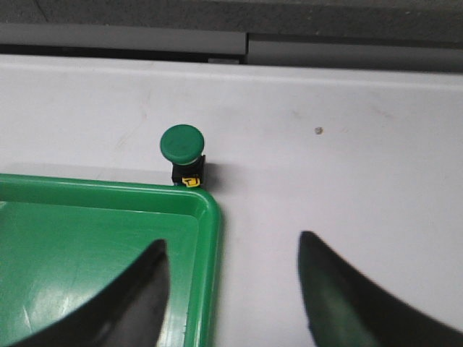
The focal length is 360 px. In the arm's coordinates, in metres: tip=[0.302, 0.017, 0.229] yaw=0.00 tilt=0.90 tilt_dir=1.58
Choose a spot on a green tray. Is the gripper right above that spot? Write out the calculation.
Green tray: at (73, 233)
Spot straight below the gripper: (242, 335)
Gap right in the image ≈ -0.161 m
Gap up in the image ≈ 0.091 m
Image right, in the arm's axes = (cos(yaw), sin(yaw)) = (cos(0.00), sin(0.00)) = (1.000, 0.000)
Image up, in the arm's axes = (-sin(yaw), cos(yaw)) = (0.000, 1.000)
Move = gap right * image right + gap up * image up = -0.161 * (1.000, 0.000) + 0.091 * (0.000, 1.000) = (-0.161, 0.091) m
Target = tip + move = (0.302, 0.017) + (-0.161, 0.091) = (0.141, 0.108) m
Length of the move = sqrt((-0.161)^2 + 0.091^2) = 0.185 m
Lined up (within 0.02 m)? 0.185 >= 0.02, so no
